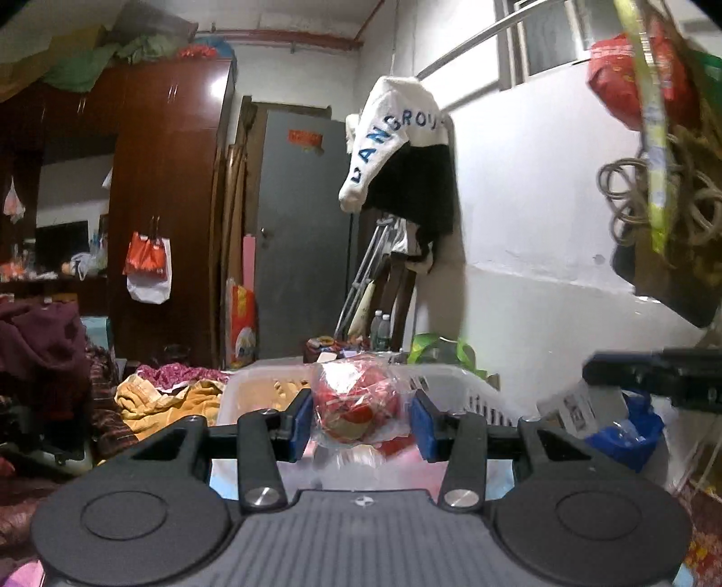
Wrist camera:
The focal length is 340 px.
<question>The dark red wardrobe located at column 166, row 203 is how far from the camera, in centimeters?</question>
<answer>189.7 cm</answer>
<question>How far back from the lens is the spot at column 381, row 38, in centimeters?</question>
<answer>193.2 cm</answer>
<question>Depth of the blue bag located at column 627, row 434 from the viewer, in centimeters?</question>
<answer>53.8 cm</answer>
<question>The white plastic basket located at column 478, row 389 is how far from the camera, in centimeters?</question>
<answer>37.8 cm</answer>
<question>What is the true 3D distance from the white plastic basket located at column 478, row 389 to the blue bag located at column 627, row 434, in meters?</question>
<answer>0.506 m</answer>
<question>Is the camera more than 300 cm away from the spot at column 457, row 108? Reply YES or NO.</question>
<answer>NO</answer>
